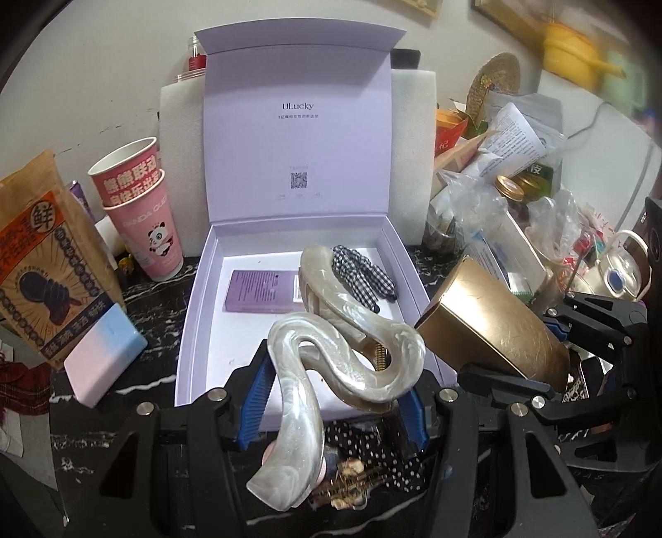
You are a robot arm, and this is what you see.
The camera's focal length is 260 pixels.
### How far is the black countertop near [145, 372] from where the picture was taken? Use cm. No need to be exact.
21 cm

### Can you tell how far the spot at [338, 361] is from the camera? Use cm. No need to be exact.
9 cm

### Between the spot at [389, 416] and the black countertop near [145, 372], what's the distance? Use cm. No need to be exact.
25 cm

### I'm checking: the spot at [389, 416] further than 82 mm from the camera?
yes

